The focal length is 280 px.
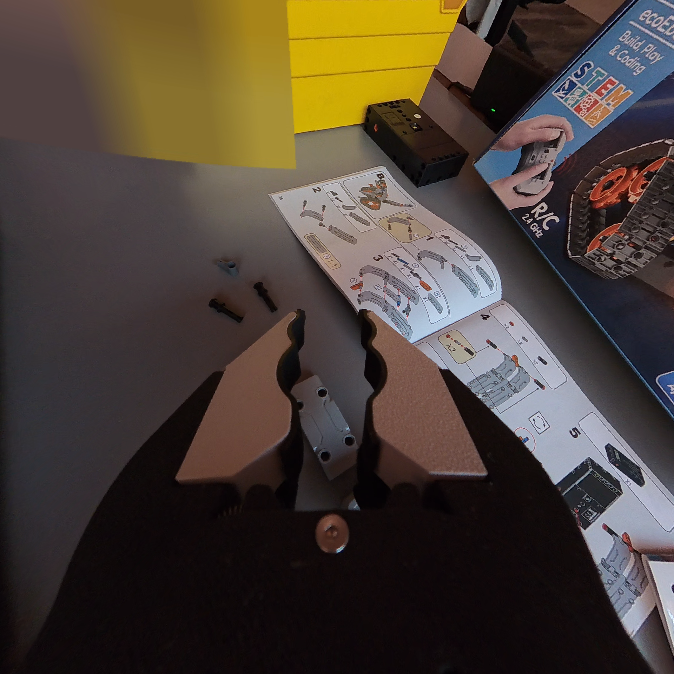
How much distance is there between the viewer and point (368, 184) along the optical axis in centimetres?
27.7

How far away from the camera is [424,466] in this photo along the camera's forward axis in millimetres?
65

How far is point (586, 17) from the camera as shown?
3.153 m

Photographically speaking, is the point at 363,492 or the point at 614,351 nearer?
the point at 363,492

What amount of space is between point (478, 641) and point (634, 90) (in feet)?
1.009

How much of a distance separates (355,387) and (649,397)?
0.218m

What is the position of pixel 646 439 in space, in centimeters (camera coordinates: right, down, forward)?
(21.0, 7.0, 19.2)

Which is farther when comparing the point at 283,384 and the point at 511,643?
the point at 283,384

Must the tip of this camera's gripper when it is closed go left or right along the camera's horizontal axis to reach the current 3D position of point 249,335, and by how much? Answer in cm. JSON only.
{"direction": "left", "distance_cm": 5.8}

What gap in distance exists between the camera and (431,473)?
0.208 feet

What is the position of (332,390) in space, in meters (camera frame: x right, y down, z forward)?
(-0.003, 0.035, 0.181)

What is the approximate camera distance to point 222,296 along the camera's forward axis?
0.661ft

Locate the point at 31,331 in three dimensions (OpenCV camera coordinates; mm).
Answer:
(-187, -3, 173)

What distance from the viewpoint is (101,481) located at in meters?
0.144

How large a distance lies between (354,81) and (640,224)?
0.269 m

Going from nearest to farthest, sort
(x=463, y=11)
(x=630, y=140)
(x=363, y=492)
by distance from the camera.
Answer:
(x=363, y=492), (x=630, y=140), (x=463, y=11)

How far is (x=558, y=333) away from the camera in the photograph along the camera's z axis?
0.732 ft

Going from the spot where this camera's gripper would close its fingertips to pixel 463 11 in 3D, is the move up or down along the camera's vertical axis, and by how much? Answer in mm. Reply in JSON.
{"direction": "up", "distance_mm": 2696}

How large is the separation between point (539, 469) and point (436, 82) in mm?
518

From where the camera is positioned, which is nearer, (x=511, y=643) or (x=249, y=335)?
(x=511, y=643)

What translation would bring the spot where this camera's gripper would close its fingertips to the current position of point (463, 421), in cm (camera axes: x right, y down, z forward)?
(3.6, 3.6, -7.7)

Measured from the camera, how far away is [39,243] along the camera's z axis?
0.662 feet

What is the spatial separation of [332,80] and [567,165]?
0.711 feet

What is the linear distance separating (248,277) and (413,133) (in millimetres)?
228

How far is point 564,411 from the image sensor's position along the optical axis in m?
0.193

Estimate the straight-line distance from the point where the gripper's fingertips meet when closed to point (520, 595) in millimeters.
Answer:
126

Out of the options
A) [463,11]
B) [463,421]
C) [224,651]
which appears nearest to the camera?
[224,651]
